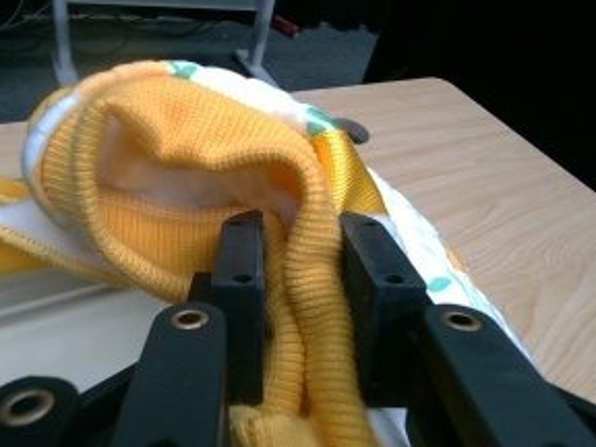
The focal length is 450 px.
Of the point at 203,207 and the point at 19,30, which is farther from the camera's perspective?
the point at 19,30

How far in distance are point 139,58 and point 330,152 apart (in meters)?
1.78

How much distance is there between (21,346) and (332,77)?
1.91 meters

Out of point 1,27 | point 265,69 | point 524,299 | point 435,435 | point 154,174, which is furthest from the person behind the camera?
point 265,69

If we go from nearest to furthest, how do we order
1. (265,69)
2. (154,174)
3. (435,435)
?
(435,435)
(154,174)
(265,69)

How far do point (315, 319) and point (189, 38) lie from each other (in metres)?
2.02

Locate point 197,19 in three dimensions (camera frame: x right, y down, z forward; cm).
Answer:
(-45.9, -93.0, 199.7)

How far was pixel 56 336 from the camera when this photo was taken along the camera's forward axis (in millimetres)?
254

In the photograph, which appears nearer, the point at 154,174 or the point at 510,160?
the point at 154,174

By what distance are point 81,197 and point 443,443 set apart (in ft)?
0.26

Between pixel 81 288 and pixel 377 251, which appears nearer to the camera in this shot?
pixel 377 251

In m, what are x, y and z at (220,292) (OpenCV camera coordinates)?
(-0.013, 0.011, 0.073)

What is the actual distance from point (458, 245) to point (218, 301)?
1.274 ft

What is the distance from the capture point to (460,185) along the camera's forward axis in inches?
19.57

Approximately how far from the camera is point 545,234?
47.9cm

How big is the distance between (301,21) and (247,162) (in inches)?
94.32

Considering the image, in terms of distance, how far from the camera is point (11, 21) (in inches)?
58.41

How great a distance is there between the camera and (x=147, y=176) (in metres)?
0.10

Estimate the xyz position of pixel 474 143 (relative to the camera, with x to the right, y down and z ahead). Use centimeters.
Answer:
(21.4, -9.8, 57.1)

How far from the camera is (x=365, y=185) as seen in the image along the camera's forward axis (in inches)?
4.38

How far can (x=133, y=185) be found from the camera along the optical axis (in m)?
0.10

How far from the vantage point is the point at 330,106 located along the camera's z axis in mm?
539

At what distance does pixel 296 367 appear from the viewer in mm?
83
